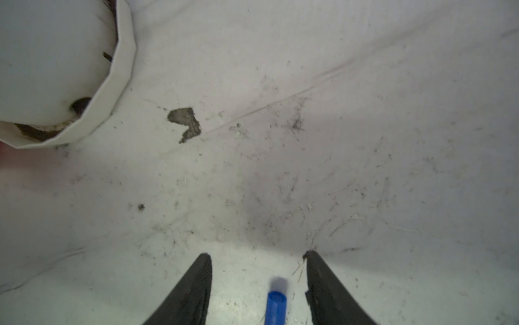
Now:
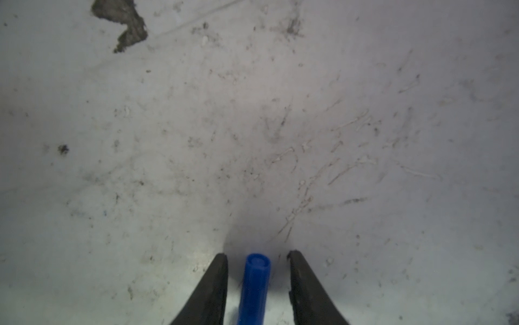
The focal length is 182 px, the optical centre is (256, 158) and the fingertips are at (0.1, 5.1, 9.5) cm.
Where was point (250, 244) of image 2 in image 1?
[270, 283]
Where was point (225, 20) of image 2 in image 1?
[251, 121]
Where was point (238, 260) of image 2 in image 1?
[261, 296]
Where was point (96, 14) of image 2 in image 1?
[169, 120]
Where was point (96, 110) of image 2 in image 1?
[165, 180]
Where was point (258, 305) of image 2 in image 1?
out of view
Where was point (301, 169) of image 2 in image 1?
[307, 223]
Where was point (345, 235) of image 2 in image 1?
[345, 278]
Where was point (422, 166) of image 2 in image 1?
[403, 222]
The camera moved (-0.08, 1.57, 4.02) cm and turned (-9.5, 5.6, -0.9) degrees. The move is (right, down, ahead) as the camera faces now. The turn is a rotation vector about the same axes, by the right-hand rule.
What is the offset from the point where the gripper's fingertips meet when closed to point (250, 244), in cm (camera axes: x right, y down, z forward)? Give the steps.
Match in image 1: (270, 283)
Lens distortion: small
With the camera's turn undone = (270, 283) rotated by (9.5, -5.6, 0.9) degrees = (250, 243)
Disparity in y = 243 - 244 = -1 px, too small to triangulate
Depth ~ 9.8 cm
Right of the camera ~ -0.3 cm
Down from the camera ~ 4.3 cm
From the fingertips = (right, down, depth) - fingertips = (-0.3, 4.3, 9.8) - (0.1, 5.1, 9.5) = (-0.4, -0.8, 0.3) cm
Between the fingers? maybe
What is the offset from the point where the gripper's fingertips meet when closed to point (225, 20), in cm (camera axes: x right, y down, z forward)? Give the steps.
Match in image 1: (251, 121)
Lens distortion: small, but non-square pixels can throw off triangulation
Depth ~ 9.1 cm
Right of the camera ~ -1.6 cm
Down from the camera ~ -6.5 cm
From the fingertips = (right, down, depth) - fingertips = (-1.6, -6.5, 9.1) - (0.1, 5.1, 9.5) = (-1.7, -11.6, -0.4) cm
Between the fingers? no
